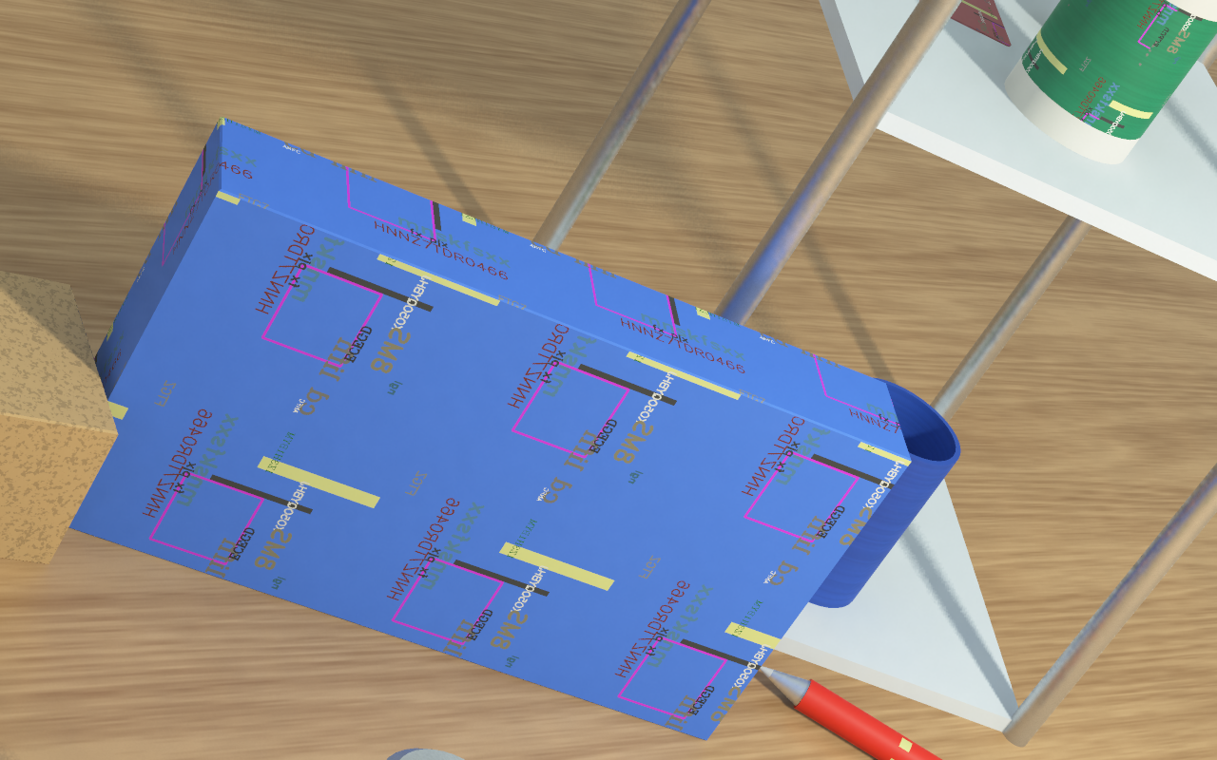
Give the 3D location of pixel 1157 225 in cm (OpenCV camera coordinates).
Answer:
(25.5, -7.2, 123.5)

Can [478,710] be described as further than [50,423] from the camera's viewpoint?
Yes

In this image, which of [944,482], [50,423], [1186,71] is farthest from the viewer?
[944,482]

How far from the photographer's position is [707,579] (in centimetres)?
120.0

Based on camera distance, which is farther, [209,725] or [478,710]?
[478,710]

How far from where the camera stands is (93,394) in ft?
3.592

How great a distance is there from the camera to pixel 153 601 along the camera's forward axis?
44.69 inches

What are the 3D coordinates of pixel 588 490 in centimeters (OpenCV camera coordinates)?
(-0.9, 4.8, 116.3)

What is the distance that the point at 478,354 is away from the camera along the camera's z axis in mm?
1114

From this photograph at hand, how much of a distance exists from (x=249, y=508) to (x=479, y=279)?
14.8 centimetres

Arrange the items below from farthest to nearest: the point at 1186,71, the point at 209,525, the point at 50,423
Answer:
the point at 1186,71, the point at 209,525, the point at 50,423

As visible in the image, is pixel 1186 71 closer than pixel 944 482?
Yes

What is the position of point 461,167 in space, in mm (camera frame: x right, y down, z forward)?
(-88, -127, 1592)

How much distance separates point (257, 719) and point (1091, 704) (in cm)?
55.0

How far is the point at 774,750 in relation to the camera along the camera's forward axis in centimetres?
128.2

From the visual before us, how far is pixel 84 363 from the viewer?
3.637 feet

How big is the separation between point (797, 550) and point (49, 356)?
1.119 ft

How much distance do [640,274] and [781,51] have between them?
455 millimetres

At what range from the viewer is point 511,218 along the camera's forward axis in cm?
157.4

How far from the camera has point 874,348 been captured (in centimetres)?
168.4

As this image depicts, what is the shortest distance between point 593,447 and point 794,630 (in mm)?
251

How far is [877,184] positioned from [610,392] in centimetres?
79.8

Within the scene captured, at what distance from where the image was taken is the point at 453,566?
1.180 meters
